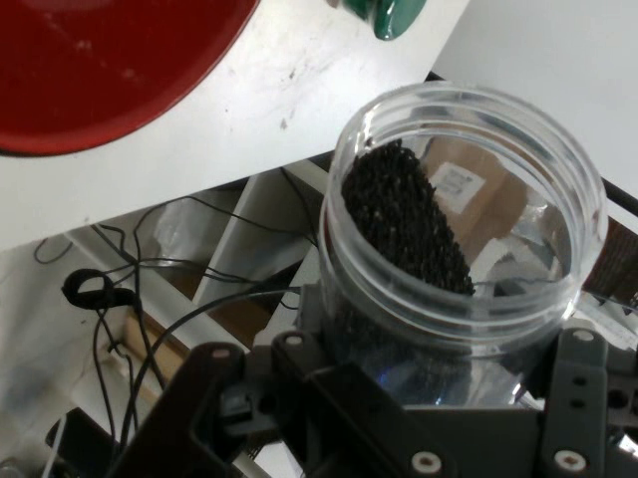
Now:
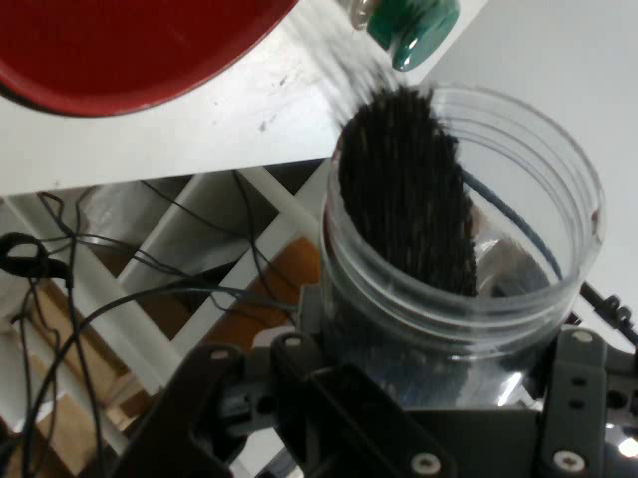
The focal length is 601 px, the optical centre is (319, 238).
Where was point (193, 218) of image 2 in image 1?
[253, 226]
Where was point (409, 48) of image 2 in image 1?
[387, 14]
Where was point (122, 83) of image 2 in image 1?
[102, 110]
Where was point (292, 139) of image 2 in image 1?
[318, 131]
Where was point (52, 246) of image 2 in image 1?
[118, 275]
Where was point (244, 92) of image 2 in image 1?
[254, 93]
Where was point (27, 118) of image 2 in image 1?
[39, 160]
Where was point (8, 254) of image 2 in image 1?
[78, 290]
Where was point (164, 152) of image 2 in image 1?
[187, 168]
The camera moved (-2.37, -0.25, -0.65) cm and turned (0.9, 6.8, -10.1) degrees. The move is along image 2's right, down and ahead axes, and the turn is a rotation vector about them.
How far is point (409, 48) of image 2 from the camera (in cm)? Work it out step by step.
In image 1: (387, 14)
Lens distortion: small
Corrected for the turn = (387, 14) rotated by (-0.9, -6.8, 10.1) degrees = (352, 36)
Shift in x = 352 - 409 = -57 px
Pixels from centre = 352 - 319 = 33 px
Depth = (focal length * move right - pixels from centre * move ahead) / shift = (601 * (-2.37) - 33 * (-0.65)) / (-57) = (-1424.37 - (-21.45)) / (-57) = -1402.92 / (-57) = 24.6 cm
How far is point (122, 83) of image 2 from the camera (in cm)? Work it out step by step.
In image 1: (102, 110)
Lens distortion: small
Corrected for the turn = (102, 110) rotated by (-0.9, -6.8, 10.1) degrees = (46, 70)
Shift in x = 46 - 122 = -76 px
Pixels from centre = 46 - 319 = -273 px
Depth = (focal length * move right - pixels from centre * move ahead) / shift = (601 * (-2.37) - (-273) * (-0.65)) / (-76) = (-1424.37 - 177.45) / (-76) = -1601.82 / (-76) = 21.1 cm
